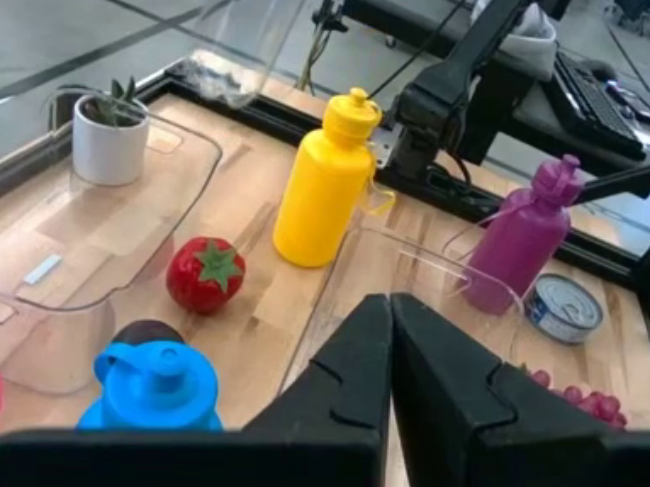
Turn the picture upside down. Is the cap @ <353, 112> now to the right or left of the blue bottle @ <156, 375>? Left
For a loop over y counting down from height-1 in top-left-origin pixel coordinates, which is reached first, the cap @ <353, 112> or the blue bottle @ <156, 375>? The blue bottle
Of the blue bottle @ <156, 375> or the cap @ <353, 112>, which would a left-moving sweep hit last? The blue bottle
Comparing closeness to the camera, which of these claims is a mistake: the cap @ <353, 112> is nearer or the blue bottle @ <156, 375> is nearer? The cap is nearer
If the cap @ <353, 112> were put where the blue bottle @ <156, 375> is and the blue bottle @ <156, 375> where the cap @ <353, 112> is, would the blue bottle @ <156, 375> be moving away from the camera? Yes
